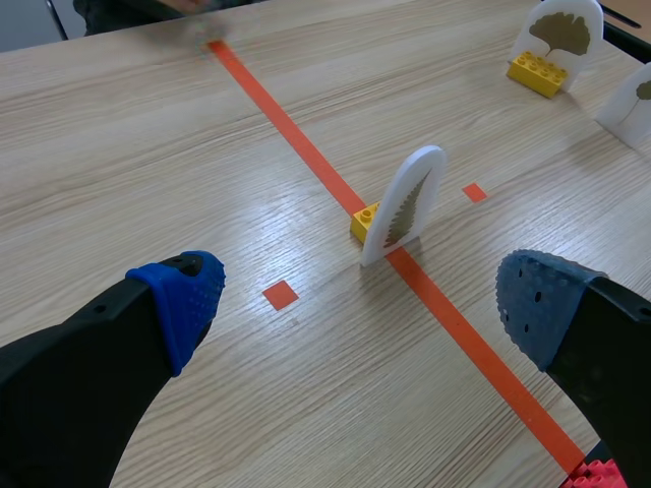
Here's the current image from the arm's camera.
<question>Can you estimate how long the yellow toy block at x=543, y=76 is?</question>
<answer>6.3 centimetres</answer>
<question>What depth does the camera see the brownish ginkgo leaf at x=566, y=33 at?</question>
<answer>47.0 centimetres</answer>
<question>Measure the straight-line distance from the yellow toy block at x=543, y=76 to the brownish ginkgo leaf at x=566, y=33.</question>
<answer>5.1 centimetres</answer>
